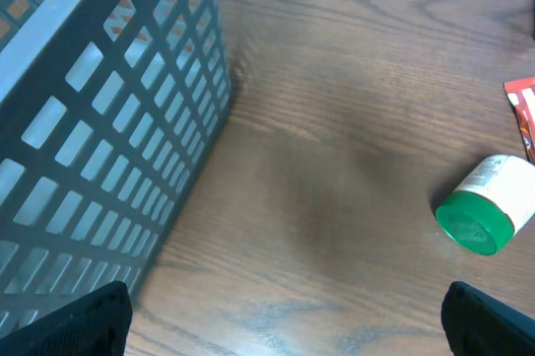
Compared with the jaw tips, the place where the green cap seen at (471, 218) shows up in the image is higher.
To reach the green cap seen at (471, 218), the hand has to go right.
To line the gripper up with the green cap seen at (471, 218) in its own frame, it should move 17.3 cm right and 8.9 cm down.
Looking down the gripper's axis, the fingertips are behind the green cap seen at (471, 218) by 18.5 cm.
